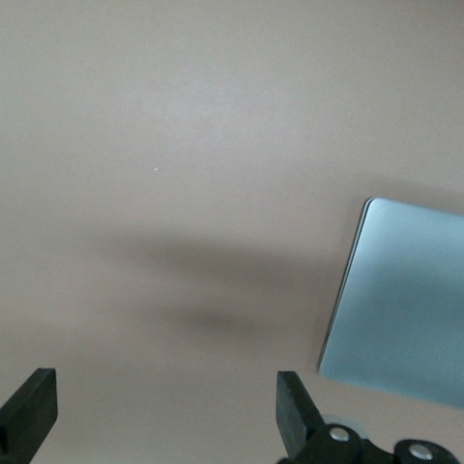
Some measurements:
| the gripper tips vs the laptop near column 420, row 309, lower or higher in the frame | lower |
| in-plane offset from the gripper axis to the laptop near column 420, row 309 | 25.9 cm right / 3.9 cm down |
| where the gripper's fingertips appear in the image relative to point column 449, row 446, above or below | above |
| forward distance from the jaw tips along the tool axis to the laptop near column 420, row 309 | 23.8 cm |
